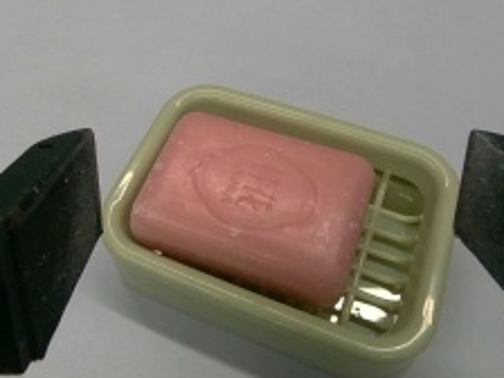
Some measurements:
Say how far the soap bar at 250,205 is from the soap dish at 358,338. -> 54 mm
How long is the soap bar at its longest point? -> 76 mm
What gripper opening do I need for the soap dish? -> 120 mm
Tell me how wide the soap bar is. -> 52 mm
